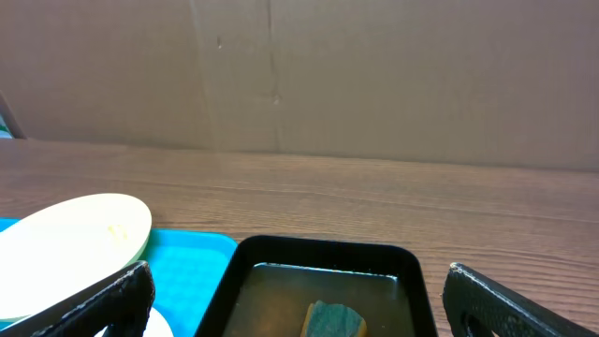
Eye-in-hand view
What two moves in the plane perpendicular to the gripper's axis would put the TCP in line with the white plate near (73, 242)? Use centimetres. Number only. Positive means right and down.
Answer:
[-28.3, 17.3]
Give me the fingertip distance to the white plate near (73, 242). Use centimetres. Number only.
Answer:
40.4
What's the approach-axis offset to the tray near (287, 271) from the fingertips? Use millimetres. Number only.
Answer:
190
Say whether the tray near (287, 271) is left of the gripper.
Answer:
Yes
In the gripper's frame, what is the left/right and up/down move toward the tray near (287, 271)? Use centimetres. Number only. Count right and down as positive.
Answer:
[-1.1, 17.7]
